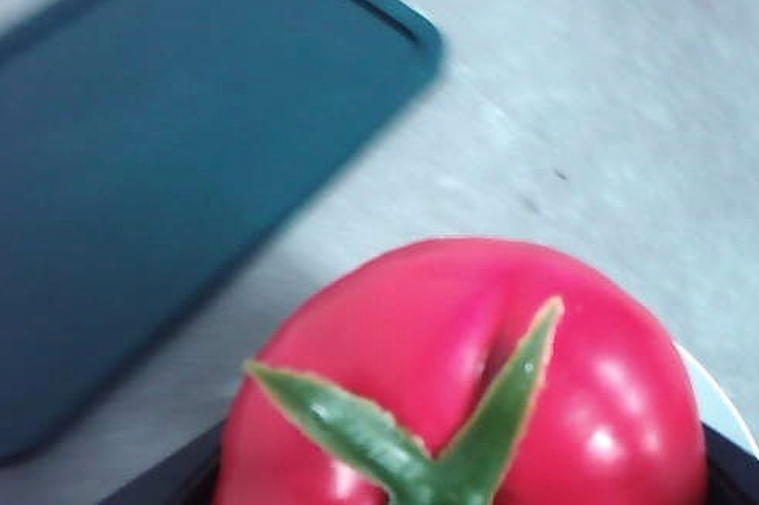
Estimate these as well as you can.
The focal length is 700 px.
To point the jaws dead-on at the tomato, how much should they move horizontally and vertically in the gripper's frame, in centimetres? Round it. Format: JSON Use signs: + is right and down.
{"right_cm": -1, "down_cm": -3}

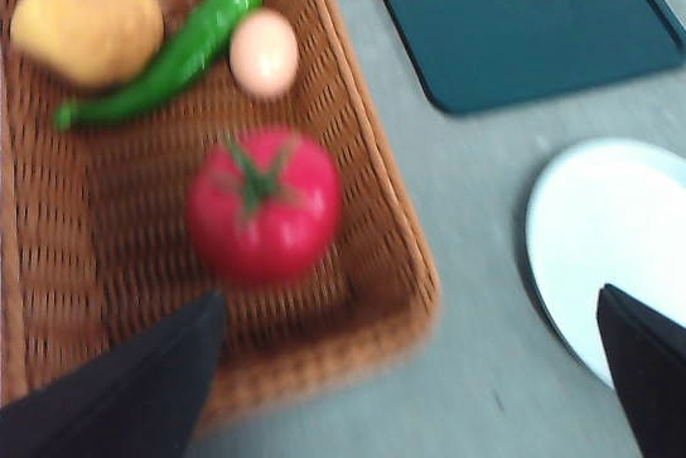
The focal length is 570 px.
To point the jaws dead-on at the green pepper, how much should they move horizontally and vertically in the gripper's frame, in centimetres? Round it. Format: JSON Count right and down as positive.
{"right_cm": -14, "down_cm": -1}

